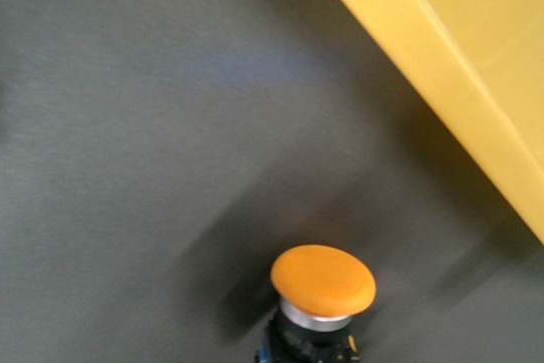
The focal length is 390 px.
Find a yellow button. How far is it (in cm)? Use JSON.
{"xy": [320, 279], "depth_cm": 13.9}
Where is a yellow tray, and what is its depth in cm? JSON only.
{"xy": [529, 78], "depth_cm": 14.3}
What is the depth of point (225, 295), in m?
0.160
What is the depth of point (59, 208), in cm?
13.2
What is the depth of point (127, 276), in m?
0.148
